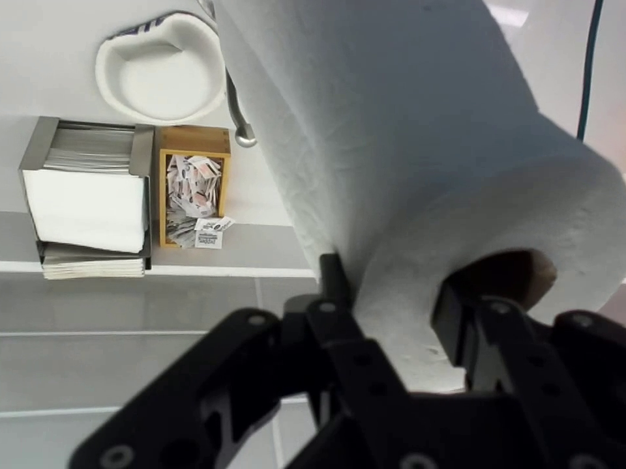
**What's the z-distance of the spot at (x=498, y=126) from the camera? (Unit: inches)**
5.0 in

**What's the z-distance of the spot at (x=471, y=172) from the camera? (Unit: inches)**
4.8 in

**What's the z-distance of the spot at (x=459, y=438) from the camera? (Unit: inches)**
3.4 in

**What's the z-distance of the spot at (x=343, y=26) from the camera? (Unit: inches)**
6.0 in

**What's the z-distance of the spot at (x=568, y=82) from the camera? (Unit: inches)**
27.6 in

**What's the z-distance of the spot at (x=258, y=206) from the camera? (Unit: inches)**
29.4 in

**Estimate the distance from the camera to the spot at (x=252, y=259). (Unit: inches)**
28.5 in

